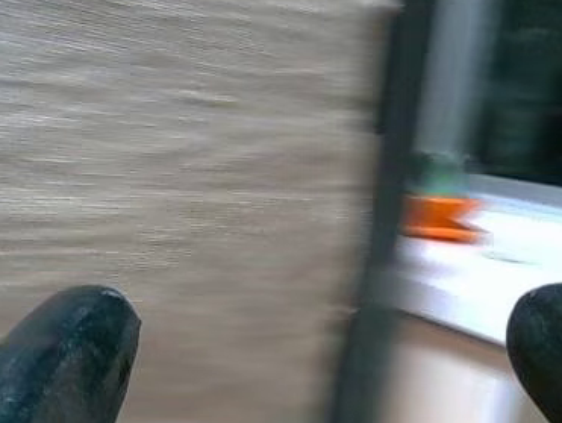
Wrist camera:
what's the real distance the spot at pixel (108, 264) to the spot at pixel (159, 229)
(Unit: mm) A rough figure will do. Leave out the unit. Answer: 31
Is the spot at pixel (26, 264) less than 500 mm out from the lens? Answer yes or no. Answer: yes
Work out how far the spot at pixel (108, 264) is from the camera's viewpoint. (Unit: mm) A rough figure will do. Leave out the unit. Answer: 280
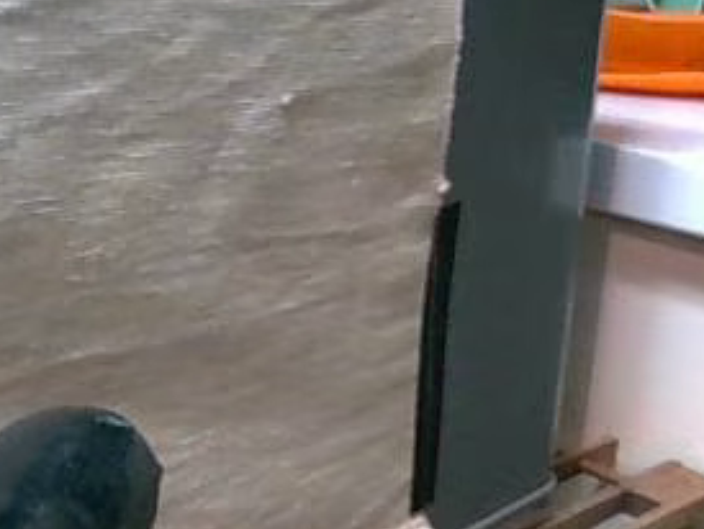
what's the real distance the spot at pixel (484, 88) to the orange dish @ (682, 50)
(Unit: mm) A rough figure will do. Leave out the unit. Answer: 514
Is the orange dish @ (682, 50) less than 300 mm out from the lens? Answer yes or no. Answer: no
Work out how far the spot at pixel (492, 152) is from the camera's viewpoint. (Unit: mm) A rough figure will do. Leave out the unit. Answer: 370
